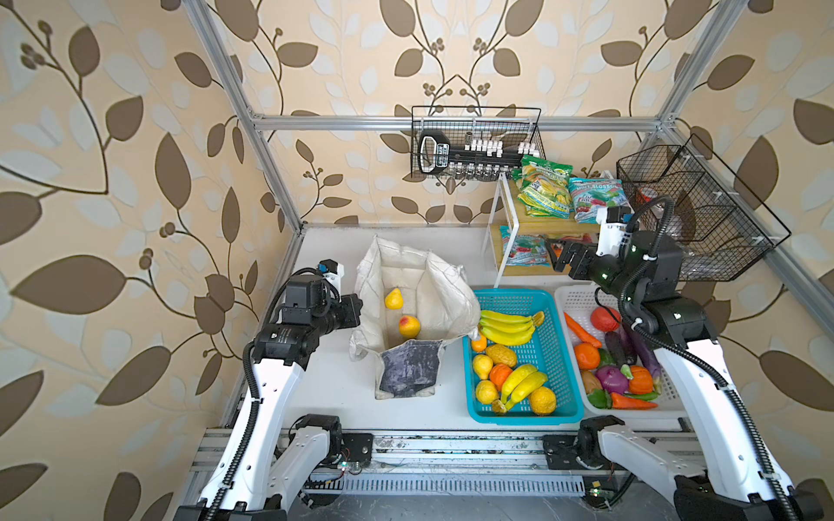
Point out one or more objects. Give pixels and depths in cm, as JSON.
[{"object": "cream Monet print tote bag", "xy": [442, 295], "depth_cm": 84.7}, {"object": "yellow red mango", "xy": [409, 326], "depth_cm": 90.6}, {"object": "yellow banana bunch front", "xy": [522, 381], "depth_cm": 78.6}, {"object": "orange persimmon", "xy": [499, 373], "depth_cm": 81.4}]
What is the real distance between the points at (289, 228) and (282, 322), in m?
0.787
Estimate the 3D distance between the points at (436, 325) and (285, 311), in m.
0.460
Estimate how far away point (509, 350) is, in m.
0.867
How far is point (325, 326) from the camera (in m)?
0.598
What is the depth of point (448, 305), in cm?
85.7
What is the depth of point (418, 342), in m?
0.669
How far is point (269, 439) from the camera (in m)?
0.428
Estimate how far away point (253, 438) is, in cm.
41.5
